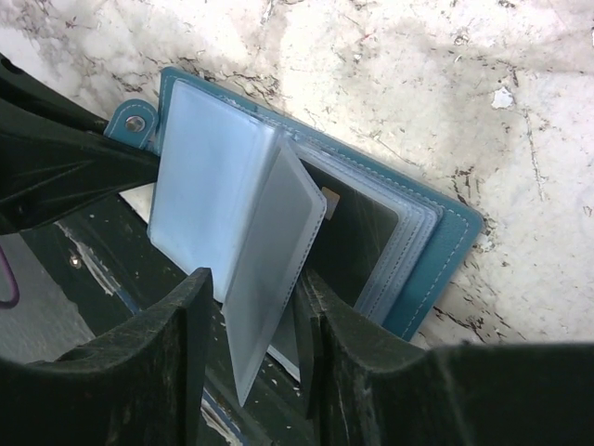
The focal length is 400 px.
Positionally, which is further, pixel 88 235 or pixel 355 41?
pixel 88 235

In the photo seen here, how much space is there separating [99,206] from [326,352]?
248 mm

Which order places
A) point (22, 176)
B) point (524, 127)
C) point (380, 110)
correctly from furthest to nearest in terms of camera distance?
point (22, 176) → point (380, 110) → point (524, 127)

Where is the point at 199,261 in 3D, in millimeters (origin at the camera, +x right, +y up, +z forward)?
(-52, -21, 212)

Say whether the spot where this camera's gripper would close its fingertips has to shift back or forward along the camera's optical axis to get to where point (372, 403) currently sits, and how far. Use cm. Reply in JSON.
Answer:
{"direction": "back", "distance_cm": 9.7}

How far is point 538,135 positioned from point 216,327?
7.07 inches

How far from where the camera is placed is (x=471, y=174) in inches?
5.41

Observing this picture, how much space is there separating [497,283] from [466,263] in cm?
1.2

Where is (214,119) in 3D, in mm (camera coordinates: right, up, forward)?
(-37, 47, 181)

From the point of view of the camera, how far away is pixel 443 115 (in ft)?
0.456

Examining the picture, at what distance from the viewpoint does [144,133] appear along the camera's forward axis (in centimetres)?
20.1

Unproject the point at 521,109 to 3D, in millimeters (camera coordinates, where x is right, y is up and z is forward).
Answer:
(68, 35, 126)

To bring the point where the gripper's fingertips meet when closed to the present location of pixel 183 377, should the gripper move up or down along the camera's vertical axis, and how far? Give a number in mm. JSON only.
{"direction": "down", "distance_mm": 17}

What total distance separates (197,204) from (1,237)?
1.014 ft

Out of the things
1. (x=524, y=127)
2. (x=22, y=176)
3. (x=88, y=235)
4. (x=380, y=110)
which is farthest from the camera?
(x=88, y=235)

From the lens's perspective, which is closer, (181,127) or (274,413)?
(181,127)

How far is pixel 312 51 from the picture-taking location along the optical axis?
161 millimetres

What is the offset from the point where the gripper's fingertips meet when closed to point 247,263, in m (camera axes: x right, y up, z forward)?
(-0.006, 0.002, 0.027)

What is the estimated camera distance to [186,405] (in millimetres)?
97

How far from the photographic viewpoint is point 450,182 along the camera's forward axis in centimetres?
14.2

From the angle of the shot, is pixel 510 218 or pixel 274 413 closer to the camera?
pixel 510 218

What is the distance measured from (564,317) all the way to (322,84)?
117mm

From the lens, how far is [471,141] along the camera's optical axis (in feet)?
0.445

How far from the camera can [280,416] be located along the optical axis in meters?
0.213

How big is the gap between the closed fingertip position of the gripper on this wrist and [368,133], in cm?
6.9

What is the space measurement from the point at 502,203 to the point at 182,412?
0.114 meters

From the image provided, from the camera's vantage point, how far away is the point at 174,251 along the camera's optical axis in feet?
0.723
